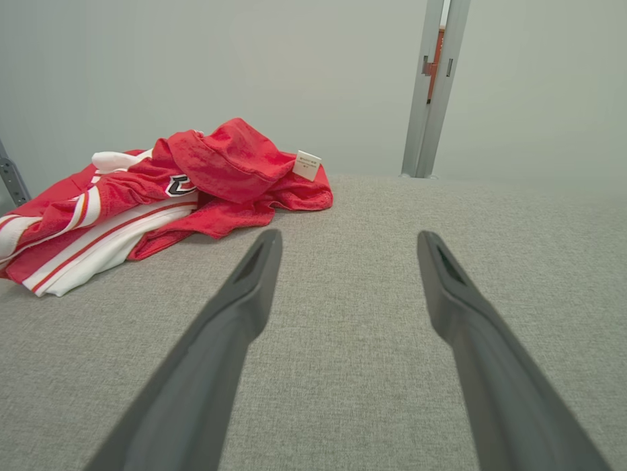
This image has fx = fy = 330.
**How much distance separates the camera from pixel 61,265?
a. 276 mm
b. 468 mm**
a. 276 mm

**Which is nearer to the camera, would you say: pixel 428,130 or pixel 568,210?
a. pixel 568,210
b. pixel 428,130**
a. pixel 568,210

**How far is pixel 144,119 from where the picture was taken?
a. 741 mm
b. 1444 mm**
a. 741 mm

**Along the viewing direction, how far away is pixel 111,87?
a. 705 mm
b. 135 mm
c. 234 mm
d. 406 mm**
a. 705 mm

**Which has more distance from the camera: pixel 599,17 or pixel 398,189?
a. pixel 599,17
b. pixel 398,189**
a. pixel 599,17

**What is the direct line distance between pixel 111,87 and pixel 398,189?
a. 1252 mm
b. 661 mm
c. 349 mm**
b. 661 mm

